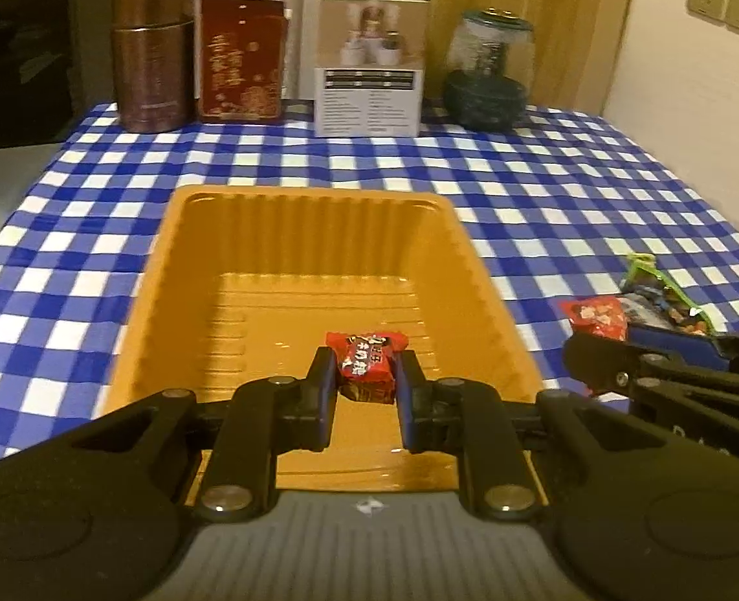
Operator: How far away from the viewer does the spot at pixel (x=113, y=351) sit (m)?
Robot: roughly 0.295m
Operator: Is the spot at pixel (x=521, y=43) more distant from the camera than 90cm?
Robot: no
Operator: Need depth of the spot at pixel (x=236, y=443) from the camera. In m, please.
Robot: roughly 0.078m
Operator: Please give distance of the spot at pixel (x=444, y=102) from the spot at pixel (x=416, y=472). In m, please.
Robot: roughly 0.545m
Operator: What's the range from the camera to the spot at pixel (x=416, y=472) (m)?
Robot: roughly 0.263m
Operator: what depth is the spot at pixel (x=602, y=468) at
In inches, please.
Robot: roughly 2.6in
